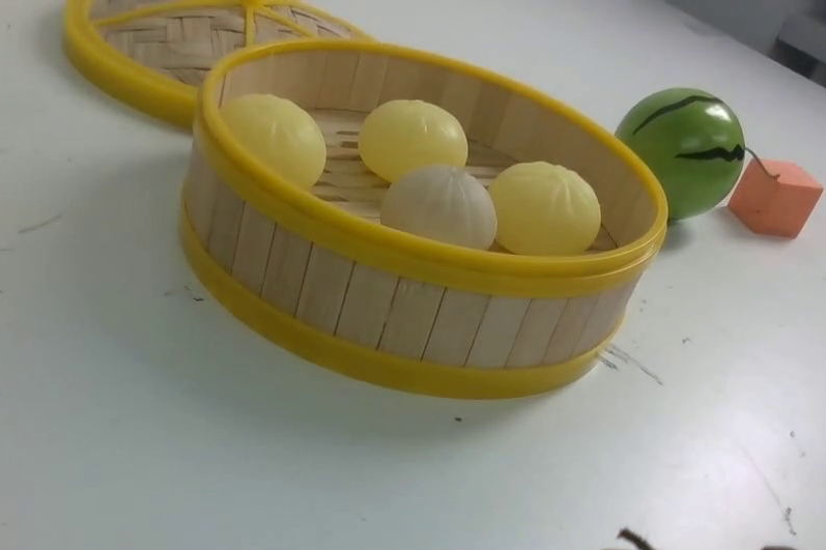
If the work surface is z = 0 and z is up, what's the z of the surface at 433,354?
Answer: 0.8 in
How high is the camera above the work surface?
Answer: 9.1 in
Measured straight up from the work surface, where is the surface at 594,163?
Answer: 2.1 in
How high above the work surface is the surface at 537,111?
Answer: 2.4 in
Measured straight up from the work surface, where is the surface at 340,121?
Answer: 1.2 in
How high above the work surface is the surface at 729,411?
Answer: 0.0 in
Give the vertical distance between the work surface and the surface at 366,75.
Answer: 2.0 in
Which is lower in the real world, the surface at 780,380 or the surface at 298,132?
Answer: The surface at 780,380
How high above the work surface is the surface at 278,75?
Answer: 2.1 in
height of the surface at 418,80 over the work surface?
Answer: 2.1 in
